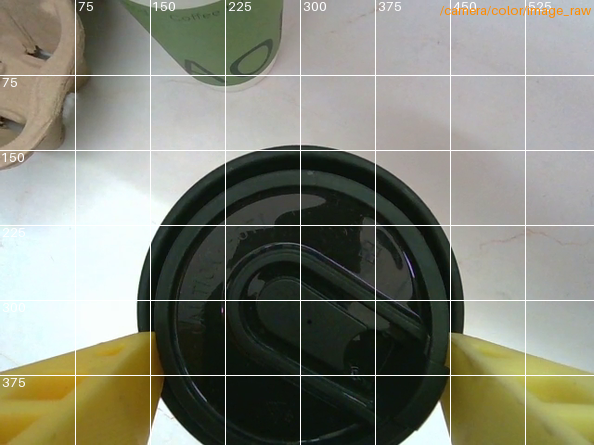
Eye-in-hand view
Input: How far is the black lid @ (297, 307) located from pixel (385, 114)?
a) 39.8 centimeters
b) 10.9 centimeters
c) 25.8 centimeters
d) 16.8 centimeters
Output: d)
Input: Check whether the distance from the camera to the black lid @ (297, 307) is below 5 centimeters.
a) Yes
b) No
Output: b)
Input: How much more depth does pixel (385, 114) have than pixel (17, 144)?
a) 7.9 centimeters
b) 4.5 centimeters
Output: b)
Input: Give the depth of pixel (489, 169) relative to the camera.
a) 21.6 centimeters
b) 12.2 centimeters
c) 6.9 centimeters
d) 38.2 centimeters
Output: a)
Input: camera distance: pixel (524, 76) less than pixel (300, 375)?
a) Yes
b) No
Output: b)
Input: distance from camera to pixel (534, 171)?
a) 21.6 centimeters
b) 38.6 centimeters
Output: a)
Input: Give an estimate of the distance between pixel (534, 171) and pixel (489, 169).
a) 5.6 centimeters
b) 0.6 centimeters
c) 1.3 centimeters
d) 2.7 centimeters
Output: d)
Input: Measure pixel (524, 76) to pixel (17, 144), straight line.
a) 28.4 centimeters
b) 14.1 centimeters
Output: a)
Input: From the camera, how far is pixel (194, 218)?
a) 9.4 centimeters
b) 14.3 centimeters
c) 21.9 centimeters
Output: a)
